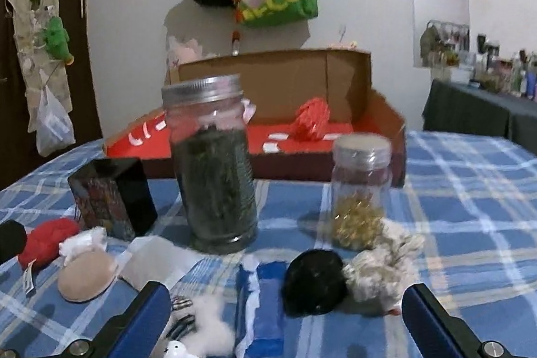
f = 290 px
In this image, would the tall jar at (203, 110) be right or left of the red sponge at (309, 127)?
left
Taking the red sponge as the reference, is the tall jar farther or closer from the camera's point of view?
closer
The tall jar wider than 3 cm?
yes
